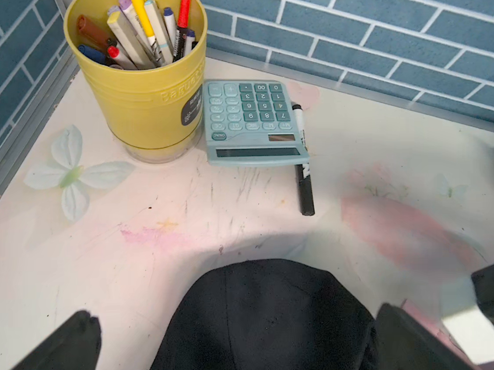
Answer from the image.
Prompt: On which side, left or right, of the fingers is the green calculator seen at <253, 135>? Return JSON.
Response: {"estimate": "right"}

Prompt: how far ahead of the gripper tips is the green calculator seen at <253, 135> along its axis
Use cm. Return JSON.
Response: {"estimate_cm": 27}

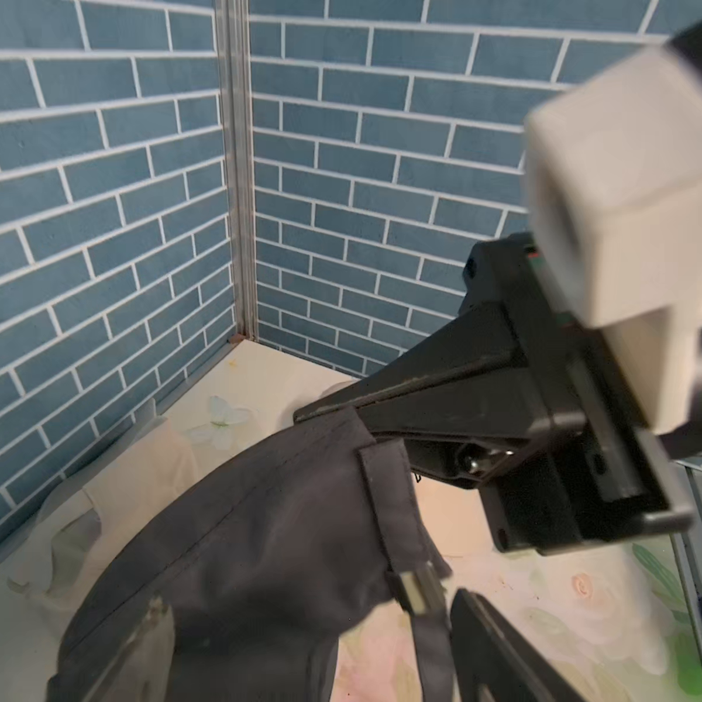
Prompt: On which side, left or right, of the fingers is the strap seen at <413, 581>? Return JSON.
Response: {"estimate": "right"}

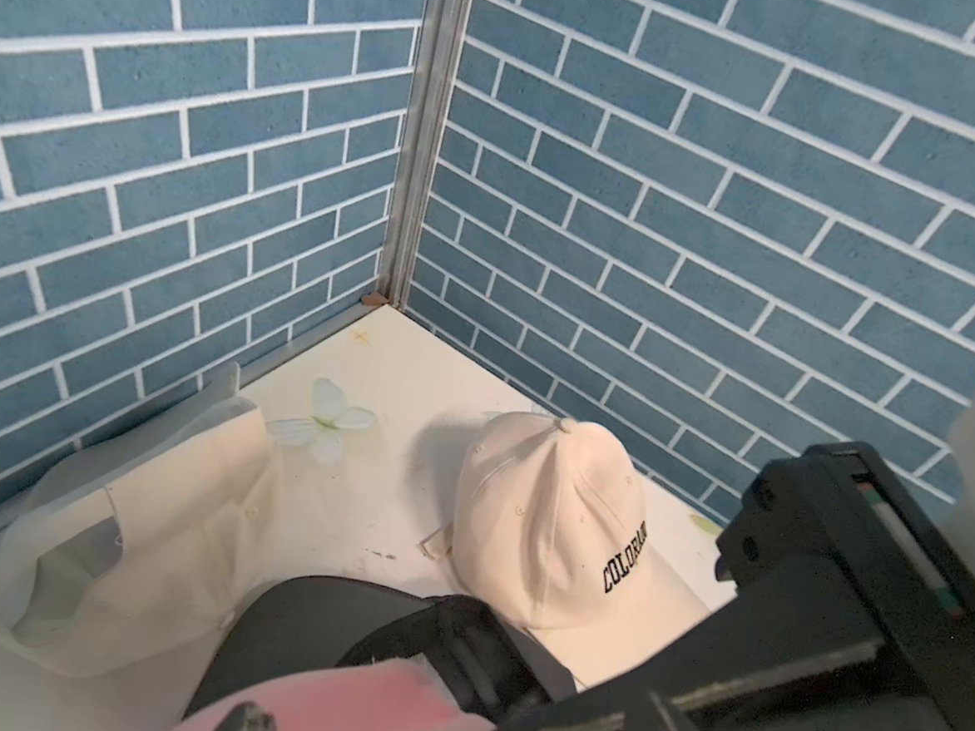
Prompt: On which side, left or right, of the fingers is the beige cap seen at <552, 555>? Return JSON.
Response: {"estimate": "right"}

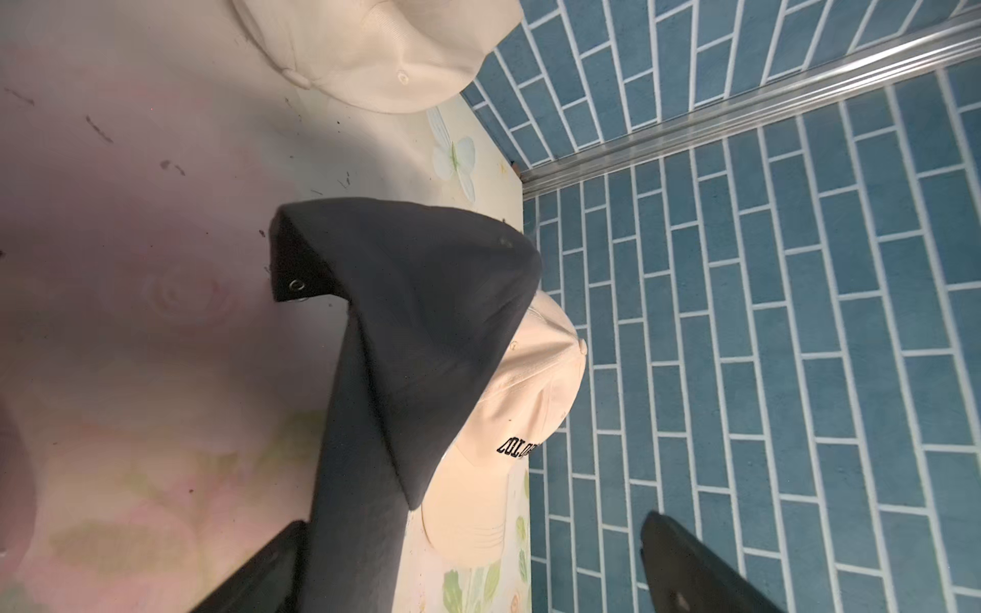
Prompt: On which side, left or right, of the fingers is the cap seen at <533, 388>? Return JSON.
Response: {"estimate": "right"}

